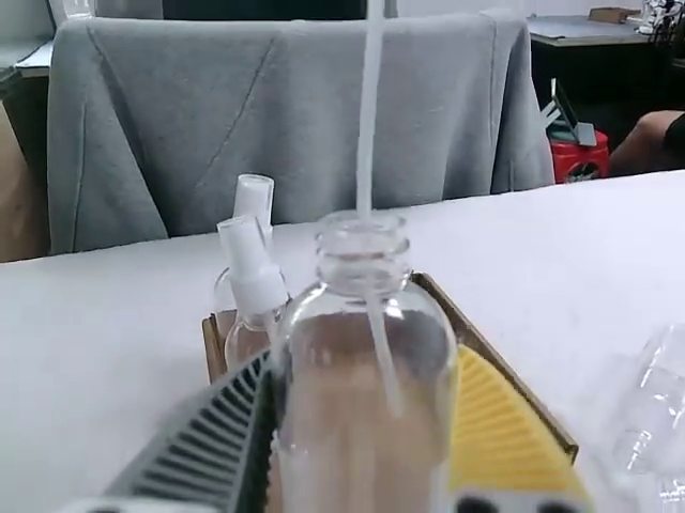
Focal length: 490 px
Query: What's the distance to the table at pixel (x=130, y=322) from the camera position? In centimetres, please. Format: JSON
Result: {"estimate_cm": 34.2}
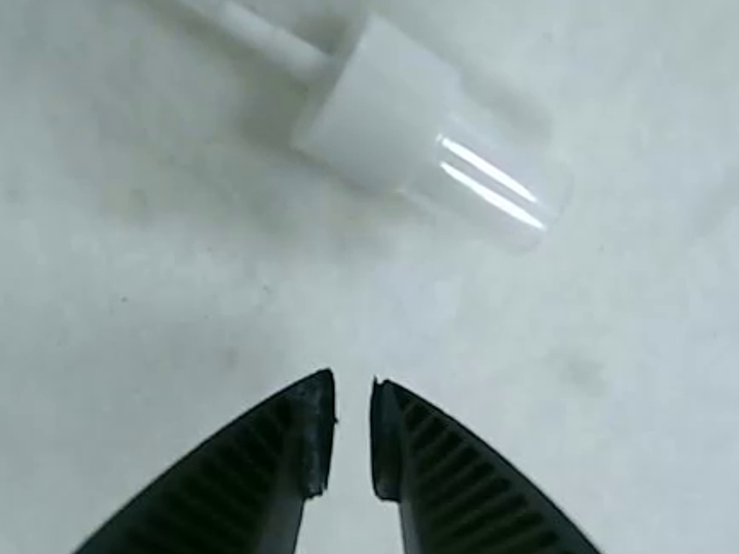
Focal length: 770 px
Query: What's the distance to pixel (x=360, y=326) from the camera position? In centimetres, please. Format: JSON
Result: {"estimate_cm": 15.8}
